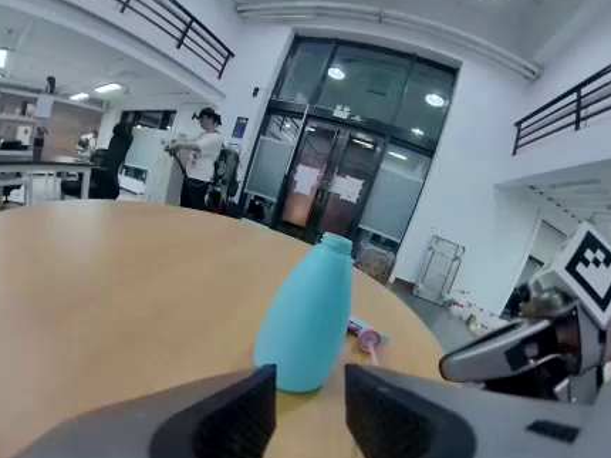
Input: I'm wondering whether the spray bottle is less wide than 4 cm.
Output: no
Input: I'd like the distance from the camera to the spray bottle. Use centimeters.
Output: 19.5 cm
